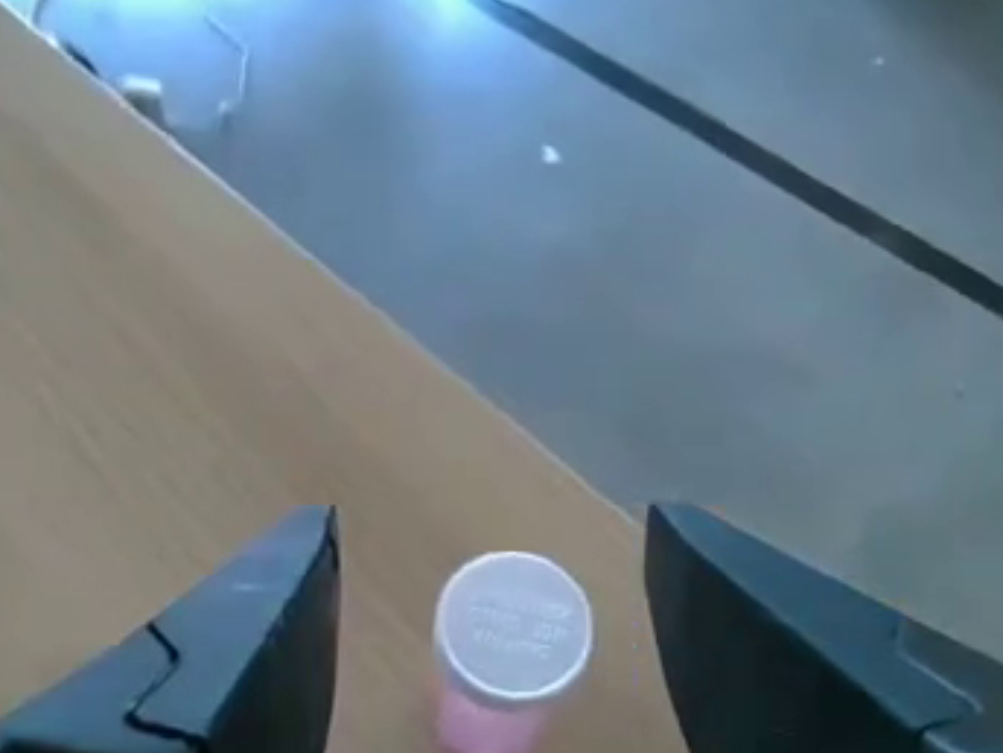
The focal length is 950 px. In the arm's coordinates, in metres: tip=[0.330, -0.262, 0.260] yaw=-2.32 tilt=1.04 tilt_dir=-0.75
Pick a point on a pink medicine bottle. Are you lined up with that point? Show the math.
Pink medicine bottle: at (505, 655)
Going straight down, the gripper lands at: (482, 711)
Offset right in the picture ≈ 0.005 m
Offset up in the picture ≈ 0.008 m
Picture right, in the arm's axes = (cos(yaw), sin(yaw)) = (cos(-2.32), sin(-2.32)) = (-0.681, -0.732)
Picture up, in the arm's axes = (-sin(yaw), cos(yaw)) = (0.732, -0.681)
Move = offset right · picture right + offset up · picture up = 0.005 · (-0.681, -0.732) + 0.008 · (0.732, -0.681) = (0.002, -0.009) m
Goal = tip + move = (0.330, -0.262) + (0.002, -0.009) = (0.332, -0.271) m
Length of the move = √(0.002² + (-0.009)²) = 0.009 m
Lined up (within 0.02 m)? 0.009 < 0.02, so yes
